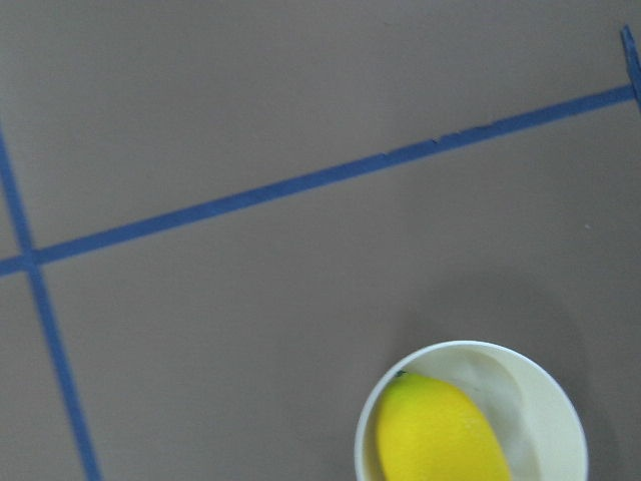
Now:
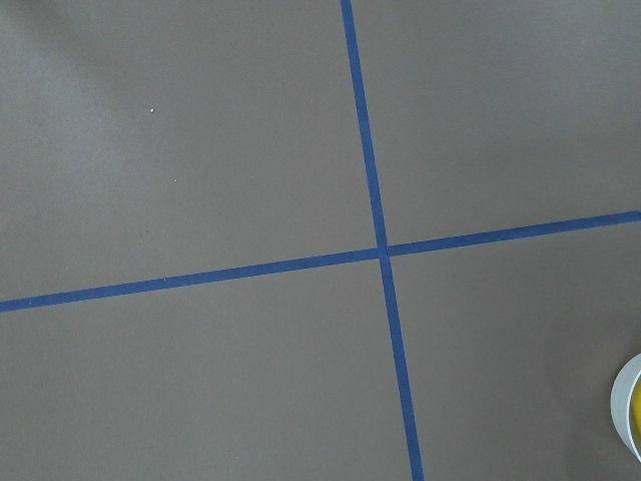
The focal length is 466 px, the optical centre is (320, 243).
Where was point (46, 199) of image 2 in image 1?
out of view
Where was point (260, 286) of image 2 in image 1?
out of view
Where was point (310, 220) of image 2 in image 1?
out of view
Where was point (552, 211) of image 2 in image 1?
[264, 169]
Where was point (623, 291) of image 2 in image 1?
[374, 271]
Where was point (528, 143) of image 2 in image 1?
[222, 73]
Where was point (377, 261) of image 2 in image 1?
[22, 274]
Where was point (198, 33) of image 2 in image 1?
out of view
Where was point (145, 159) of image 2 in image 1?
out of view
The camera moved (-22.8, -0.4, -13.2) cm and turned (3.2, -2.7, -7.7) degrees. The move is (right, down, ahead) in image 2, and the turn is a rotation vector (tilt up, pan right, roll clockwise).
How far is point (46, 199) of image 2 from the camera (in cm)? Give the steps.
Match in image 1: out of view, so can't triangulate
Depth ~ 45.5 cm
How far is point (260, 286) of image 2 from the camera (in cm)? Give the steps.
Match in image 1: out of view, so can't triangulate
Depth ~ 43.5 cm
